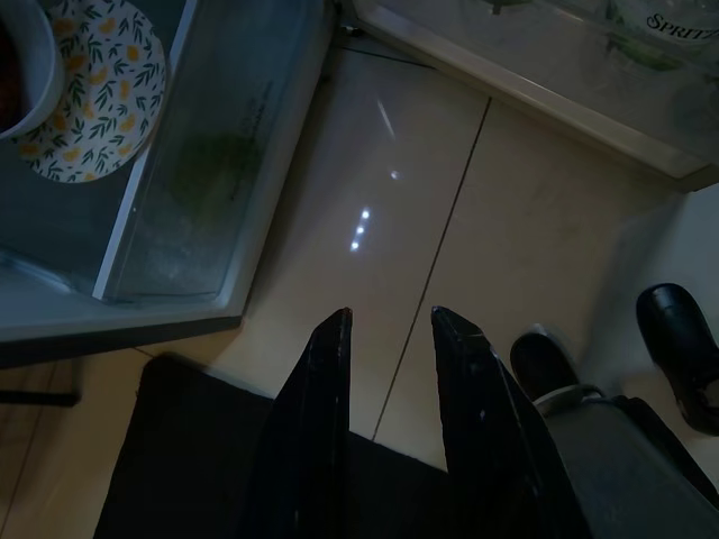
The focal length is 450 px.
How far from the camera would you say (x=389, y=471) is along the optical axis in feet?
2.165

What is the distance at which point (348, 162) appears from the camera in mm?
681

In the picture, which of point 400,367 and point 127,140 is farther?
point 400,367

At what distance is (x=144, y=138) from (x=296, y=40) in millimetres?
310

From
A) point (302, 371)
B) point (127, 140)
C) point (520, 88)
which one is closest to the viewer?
point (302, 371)

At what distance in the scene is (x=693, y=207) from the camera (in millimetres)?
560

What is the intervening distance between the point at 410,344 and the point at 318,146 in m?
0.331

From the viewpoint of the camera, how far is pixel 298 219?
69.5cm

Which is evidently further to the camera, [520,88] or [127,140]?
[520,88]

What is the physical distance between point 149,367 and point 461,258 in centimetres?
52.1

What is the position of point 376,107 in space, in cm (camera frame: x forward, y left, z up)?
(66.6, -2.6, 24.3)

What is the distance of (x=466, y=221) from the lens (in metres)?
0.656

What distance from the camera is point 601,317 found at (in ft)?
2.029

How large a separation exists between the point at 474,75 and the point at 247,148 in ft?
1.063

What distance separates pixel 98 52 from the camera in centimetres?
39.6

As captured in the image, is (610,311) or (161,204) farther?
(610,311)

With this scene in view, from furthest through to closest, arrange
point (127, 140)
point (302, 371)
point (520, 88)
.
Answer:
point (520, 88), point (127, 140), point (302, 371)

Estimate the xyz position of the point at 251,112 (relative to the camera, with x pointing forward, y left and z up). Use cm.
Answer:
(54.6, 13.1, 19.2)

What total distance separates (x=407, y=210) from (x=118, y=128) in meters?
0.400

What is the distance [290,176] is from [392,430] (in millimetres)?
420

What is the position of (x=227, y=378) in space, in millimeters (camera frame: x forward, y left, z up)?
(714, 209, -172)

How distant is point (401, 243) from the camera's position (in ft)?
2.212

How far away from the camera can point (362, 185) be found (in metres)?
0.680
